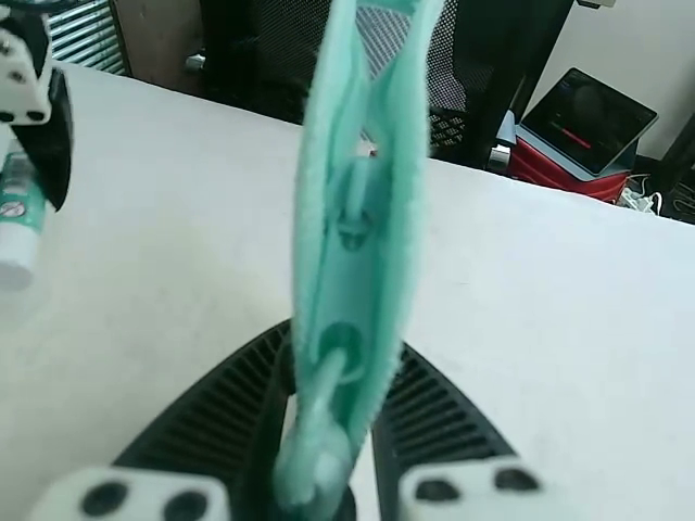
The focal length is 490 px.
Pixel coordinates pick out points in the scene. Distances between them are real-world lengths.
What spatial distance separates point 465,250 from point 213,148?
0.750ft

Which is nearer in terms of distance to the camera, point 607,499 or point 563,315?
point 607,499

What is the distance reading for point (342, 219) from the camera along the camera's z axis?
8.9cm

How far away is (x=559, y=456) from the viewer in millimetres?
271

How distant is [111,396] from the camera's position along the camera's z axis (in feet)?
0.817

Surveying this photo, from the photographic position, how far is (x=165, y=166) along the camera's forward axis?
1.281 feet

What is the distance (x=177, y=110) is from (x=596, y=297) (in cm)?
39.3

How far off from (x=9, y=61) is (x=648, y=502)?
35.2 cm

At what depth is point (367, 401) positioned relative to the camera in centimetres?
9.2

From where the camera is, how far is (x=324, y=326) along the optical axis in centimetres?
9.2

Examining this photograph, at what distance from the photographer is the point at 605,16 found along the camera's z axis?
5.804ft

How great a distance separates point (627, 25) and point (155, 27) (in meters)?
1.622

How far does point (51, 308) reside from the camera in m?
0.279

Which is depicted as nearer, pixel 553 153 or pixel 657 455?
pixel 657 455

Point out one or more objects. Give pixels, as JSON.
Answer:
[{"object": "pouch", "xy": [358, 163]}]

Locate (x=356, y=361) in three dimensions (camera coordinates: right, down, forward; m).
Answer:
(0.000, 0.019, 0.092)

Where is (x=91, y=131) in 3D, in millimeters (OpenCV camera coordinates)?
(-220, -106, 405)

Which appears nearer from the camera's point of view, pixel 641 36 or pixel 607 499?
pixel 607 499
